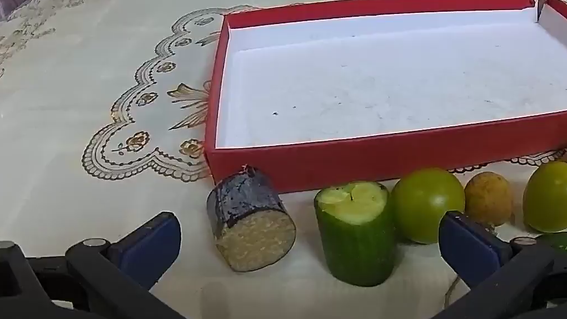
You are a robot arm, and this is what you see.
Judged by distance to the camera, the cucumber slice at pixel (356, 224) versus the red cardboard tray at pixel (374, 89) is closer.
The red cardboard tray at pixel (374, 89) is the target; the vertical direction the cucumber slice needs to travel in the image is up.
